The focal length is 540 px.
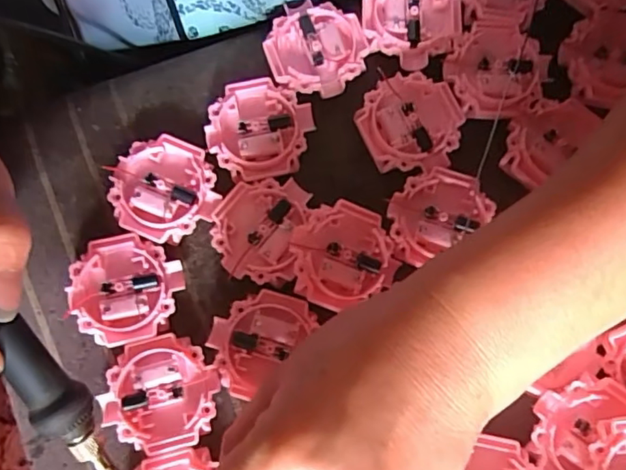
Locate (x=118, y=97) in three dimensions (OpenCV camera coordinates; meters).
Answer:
(-0.108, -0.076, 0.298)

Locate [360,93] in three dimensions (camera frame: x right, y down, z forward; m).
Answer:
(0.025, -0.075, 0.295)

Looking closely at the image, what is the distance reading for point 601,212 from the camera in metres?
0.194

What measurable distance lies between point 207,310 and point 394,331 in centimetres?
11.4

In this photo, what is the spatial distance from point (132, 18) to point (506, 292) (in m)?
0.243

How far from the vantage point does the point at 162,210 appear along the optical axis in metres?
0.269

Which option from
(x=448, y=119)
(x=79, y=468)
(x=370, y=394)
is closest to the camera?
(x=370, y=394)

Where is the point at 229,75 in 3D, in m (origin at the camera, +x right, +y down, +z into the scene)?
(-0.047, -0.088, 0.305)

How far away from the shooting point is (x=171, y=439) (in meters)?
0.244

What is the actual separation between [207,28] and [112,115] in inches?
2.99

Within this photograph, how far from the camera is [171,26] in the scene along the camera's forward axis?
1.023ft

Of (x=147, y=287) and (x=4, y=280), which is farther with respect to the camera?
(x=147, y=287)

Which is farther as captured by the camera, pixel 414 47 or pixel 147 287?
pixel 414 47

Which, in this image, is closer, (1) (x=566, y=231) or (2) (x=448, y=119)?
(1) (x=566, y=231)

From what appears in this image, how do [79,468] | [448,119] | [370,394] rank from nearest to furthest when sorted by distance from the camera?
1. [370,394]
2. [79,468]
3. [448,119]

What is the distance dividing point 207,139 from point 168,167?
0.083 ft

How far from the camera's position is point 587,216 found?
0.640ft

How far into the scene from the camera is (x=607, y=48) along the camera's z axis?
0.998 feet

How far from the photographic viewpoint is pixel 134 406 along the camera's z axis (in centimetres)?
24.4

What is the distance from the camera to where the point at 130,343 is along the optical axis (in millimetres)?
254

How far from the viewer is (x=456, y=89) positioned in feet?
0.963

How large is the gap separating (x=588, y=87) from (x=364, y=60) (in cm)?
11.8

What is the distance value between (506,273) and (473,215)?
8.6 cm
